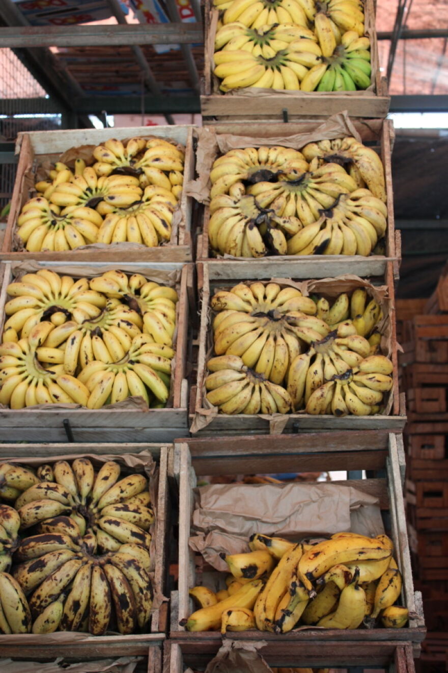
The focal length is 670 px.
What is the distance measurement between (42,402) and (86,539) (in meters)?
0.76

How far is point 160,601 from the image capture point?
257 centimetres

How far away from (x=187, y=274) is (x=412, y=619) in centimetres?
200

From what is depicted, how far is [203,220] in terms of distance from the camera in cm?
388

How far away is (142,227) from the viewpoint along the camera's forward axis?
3.74 m

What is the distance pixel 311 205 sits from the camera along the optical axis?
12.0 feet

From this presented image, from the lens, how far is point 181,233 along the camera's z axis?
3689mm

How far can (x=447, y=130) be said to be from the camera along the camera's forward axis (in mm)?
6590

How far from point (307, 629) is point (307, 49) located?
3.33 metres

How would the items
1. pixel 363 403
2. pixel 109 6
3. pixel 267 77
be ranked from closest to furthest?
pixel 363 403 → pixel 267 77 → pixel 109 6

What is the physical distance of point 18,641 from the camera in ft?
8.05

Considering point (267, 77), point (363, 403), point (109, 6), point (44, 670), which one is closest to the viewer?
point (44, 670)

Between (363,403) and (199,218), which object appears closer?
(363,403)

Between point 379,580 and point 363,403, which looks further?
point 363,403

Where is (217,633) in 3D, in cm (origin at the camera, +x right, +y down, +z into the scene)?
(-2, 108, 245)

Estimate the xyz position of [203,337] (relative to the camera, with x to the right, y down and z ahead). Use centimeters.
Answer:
(-10, 1, 329)

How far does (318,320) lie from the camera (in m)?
3.30

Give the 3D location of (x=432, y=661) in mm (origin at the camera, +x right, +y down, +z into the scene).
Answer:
(1563, 2432, 5031)

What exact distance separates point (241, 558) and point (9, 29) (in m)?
3.83

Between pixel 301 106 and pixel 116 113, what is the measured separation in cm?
282

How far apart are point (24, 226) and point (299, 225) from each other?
157cm

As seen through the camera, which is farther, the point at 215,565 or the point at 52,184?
the point at 52,184

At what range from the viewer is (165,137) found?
13.9 feet
